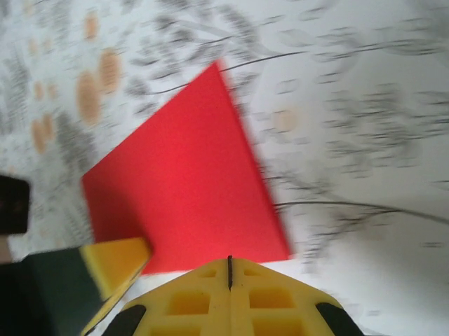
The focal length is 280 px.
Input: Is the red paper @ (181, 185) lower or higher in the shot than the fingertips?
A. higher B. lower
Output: A.
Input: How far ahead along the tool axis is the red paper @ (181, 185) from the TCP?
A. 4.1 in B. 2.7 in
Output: B.
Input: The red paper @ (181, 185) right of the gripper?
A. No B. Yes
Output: A.
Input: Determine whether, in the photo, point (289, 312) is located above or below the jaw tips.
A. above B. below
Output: B.
